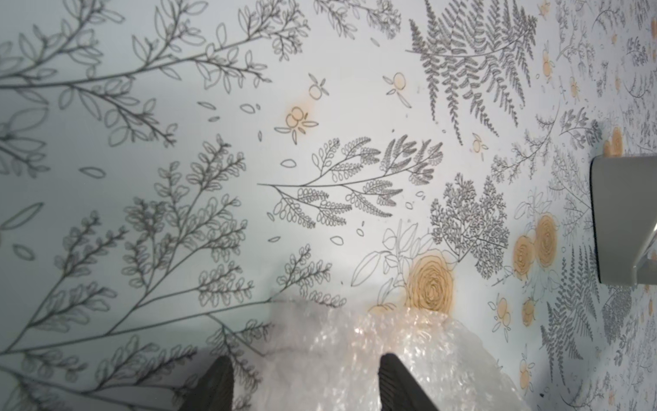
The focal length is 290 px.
front-most of pixel [240, 9], pixel [92, 306] = pixel [92, 306]
pixel [146, 235] ↔ pixel [164, 276] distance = 13 mm
camera range to pixel [164, 276] = 84 mm
real distance pixel [545, 231] to pixel [92, 306] = 289 mm
dist pixel [203, 309] to pixel [240, 9] = 96 mm
pixel [173, 379] distance to camera = 85 mm
